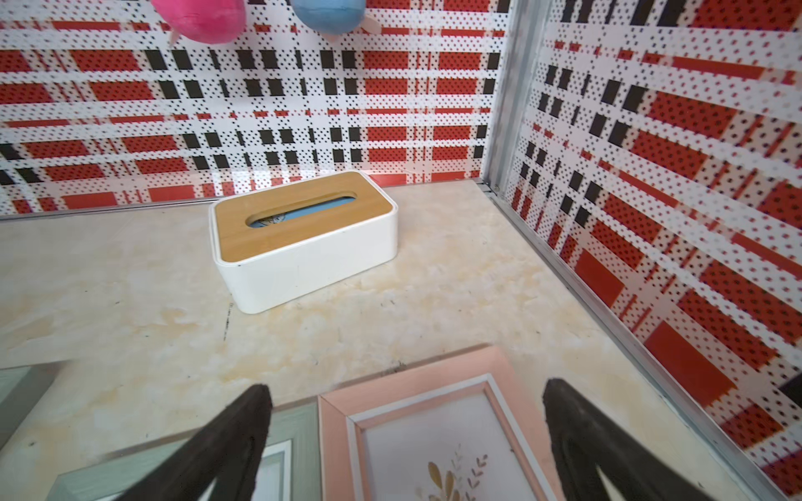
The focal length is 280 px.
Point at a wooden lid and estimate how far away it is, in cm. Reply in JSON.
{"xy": [246, 242], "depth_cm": 27.0}
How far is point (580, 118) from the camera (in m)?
0.373
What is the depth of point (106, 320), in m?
0.272
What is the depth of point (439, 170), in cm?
54.7
